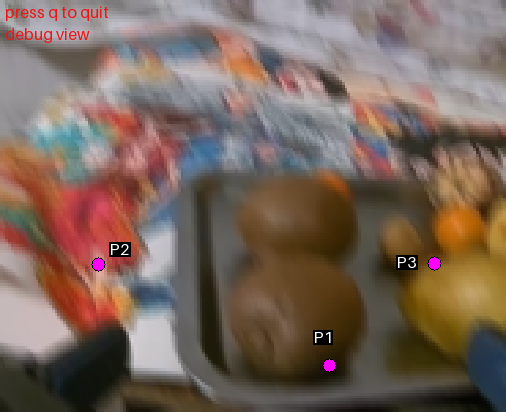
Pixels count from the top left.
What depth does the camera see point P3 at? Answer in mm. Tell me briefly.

Roughly 242 millimeters from the viewpoint.

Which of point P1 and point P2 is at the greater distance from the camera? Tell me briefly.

Probably point P2.

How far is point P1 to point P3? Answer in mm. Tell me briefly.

approx 75 millimeters

